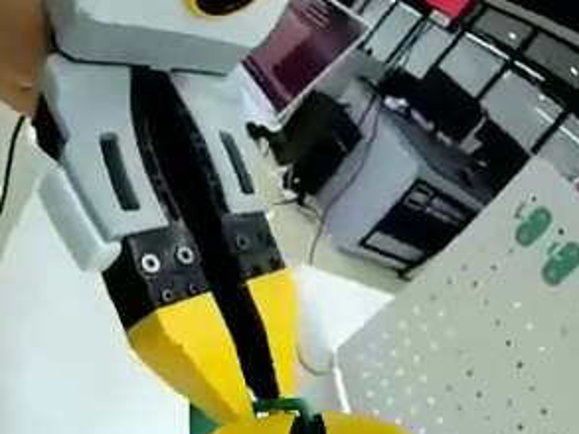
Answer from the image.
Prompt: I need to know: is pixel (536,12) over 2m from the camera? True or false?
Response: True.

